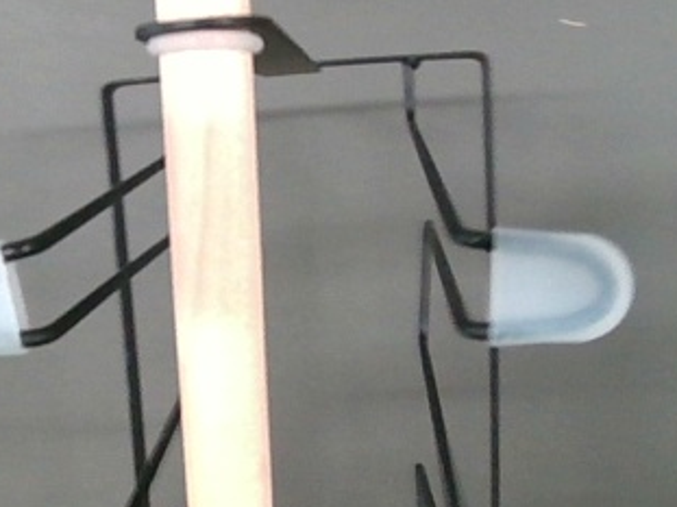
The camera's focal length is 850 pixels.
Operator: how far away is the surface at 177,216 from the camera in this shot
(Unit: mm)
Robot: Estimated at 125 millimeters.
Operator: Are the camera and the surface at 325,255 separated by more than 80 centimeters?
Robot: Nope.
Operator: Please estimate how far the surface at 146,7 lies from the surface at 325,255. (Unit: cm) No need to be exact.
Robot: ~14 centimeters
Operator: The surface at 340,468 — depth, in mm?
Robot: Roughly 444 millimeters from the viewpoint.
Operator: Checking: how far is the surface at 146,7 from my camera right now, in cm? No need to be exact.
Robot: Its depth is about 39 centimeters.
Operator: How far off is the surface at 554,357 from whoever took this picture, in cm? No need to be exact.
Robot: Maybe 44 centimeters.
